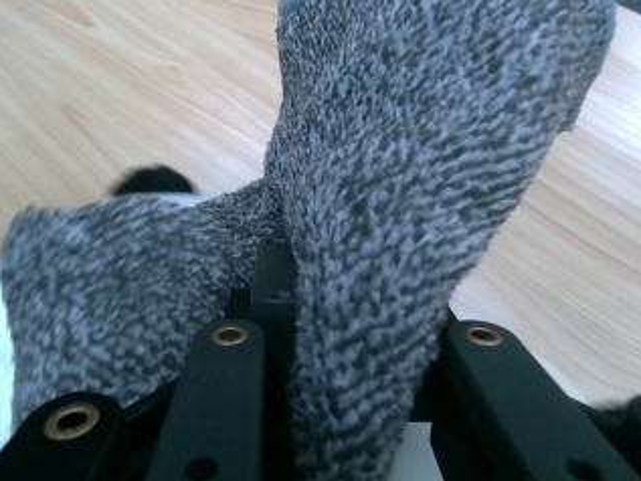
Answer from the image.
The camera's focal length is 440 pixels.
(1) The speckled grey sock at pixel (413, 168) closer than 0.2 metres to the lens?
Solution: yes
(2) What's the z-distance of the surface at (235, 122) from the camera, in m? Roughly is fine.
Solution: 0.25 metres
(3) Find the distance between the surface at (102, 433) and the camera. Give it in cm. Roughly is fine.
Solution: 5 centimetres
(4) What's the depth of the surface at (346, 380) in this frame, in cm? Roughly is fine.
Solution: 7 centimetres
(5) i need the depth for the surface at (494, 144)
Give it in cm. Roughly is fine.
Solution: 7 centimetres
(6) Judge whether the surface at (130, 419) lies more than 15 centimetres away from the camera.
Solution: no
